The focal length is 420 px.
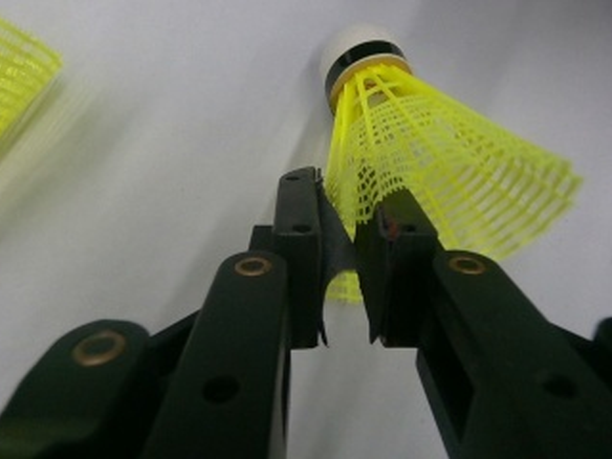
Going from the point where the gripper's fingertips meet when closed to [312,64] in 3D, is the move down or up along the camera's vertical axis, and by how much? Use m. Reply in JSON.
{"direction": "up", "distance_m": 0.053}

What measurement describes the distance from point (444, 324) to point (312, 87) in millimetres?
100

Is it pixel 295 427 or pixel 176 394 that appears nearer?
pixel 176 394

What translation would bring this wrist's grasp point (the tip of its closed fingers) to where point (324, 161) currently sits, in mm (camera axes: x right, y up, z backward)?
(-1, 18, -29)

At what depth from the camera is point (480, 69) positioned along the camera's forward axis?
0.153m

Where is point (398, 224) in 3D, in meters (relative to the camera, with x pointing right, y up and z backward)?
(0.019, 0.001, -0.082)

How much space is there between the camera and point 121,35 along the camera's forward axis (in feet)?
0.448

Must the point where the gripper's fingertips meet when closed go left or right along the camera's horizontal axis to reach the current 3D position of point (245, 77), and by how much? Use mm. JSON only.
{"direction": "left", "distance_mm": 27}

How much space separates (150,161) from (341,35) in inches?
2.87

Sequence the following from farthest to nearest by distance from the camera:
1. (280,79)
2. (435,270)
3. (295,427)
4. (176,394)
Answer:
(280,79) > (295,427) > (435,270) > (176,394)

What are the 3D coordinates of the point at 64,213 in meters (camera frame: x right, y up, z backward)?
(-0.071, 0.005, -0.122)

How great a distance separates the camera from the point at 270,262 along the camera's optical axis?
0.252 ft

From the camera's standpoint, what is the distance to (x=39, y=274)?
0.387 feet

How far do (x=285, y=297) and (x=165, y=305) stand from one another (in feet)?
0.212

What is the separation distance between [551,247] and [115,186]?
0.145 meters

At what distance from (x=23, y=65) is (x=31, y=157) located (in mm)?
32

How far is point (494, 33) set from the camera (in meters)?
0.158

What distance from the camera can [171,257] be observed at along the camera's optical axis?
0.124 metres

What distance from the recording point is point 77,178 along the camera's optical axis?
12.5 cm

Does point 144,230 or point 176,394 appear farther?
point 144,230

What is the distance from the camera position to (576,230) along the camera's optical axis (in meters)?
0.145

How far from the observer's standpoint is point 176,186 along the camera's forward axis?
5.06 inches

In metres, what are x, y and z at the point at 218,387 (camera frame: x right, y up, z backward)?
(-0.011, -0.019, -0.051)

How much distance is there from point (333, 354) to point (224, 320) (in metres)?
0.071

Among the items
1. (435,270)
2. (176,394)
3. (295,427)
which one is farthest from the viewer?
(295,427)

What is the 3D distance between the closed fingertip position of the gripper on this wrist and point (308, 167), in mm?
22

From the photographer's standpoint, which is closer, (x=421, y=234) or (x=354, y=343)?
(x=421, y=234)
